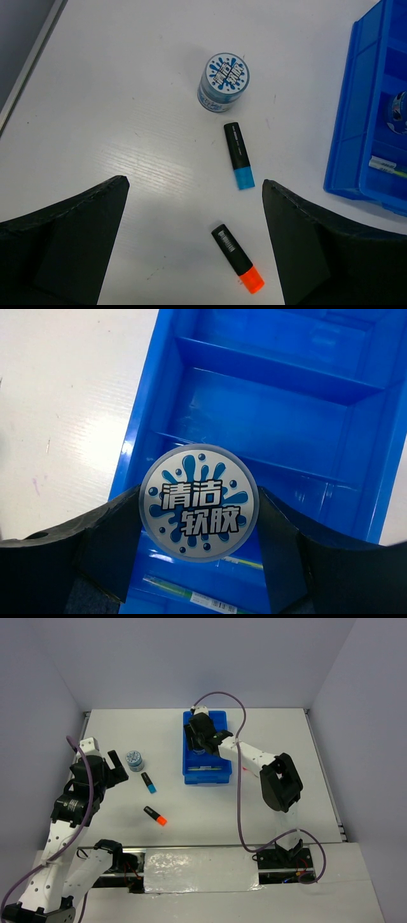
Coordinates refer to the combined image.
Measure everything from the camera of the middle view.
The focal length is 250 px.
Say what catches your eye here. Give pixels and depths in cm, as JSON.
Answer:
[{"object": "round tub", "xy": [200, 512], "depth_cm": 13.0}, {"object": "thin pale sticks", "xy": [190, 592], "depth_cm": 25.6}]

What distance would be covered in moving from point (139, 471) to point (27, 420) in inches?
6.68

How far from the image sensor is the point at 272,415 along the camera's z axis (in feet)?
0.862

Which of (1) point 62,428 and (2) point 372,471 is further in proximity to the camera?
(1) point 62,428

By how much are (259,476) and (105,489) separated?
0.542 feet

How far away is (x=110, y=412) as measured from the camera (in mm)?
270

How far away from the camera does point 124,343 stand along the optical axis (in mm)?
271

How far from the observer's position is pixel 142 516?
13.1 centimetres

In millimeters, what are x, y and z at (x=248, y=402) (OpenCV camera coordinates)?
(42, -61, 264)

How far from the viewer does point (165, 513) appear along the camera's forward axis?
131 millimetres

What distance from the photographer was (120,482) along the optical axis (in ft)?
0.600

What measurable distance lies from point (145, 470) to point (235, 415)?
0.112m

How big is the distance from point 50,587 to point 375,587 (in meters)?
0.072

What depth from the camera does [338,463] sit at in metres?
0.251

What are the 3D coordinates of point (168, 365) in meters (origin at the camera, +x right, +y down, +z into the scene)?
(-0.034, -0.078, 0.206)

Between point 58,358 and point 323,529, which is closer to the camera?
point 323,529

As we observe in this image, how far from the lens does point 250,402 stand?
10.38 inches

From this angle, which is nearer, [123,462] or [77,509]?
[123,462]
